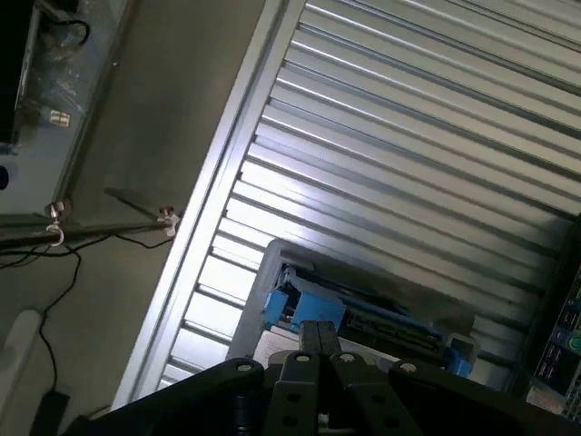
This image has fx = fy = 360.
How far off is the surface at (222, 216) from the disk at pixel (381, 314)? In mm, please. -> 194
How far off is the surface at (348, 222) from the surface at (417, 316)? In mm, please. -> 115
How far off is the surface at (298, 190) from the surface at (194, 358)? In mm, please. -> 198
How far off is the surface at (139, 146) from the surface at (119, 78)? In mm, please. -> 241
